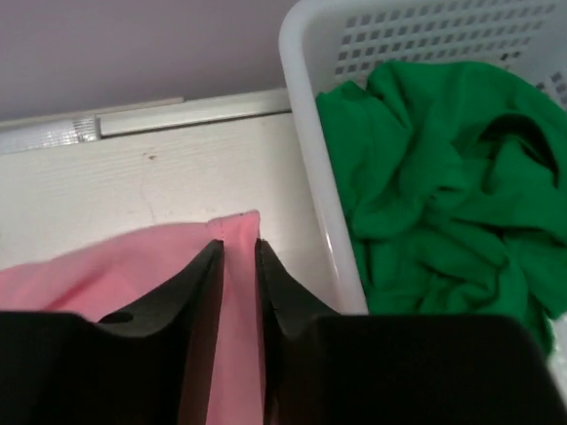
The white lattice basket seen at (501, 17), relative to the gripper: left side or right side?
right
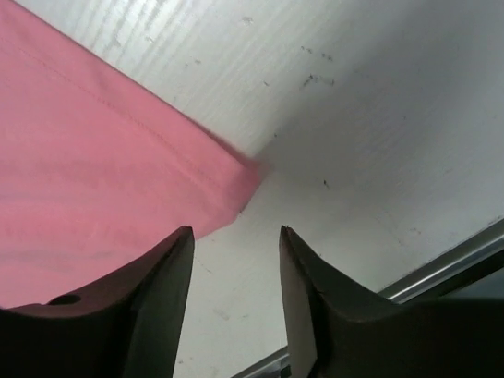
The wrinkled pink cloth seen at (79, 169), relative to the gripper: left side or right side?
left
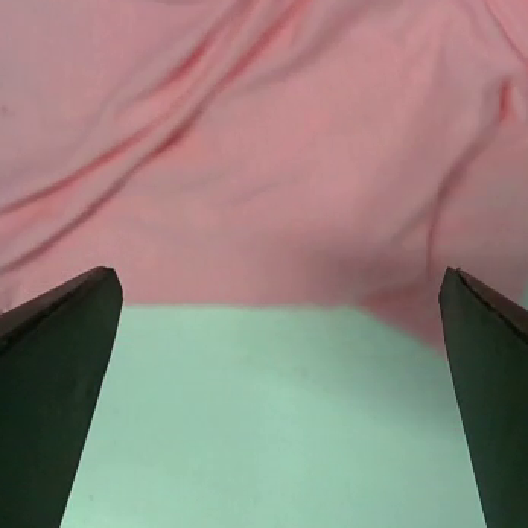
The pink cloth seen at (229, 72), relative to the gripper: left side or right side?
left
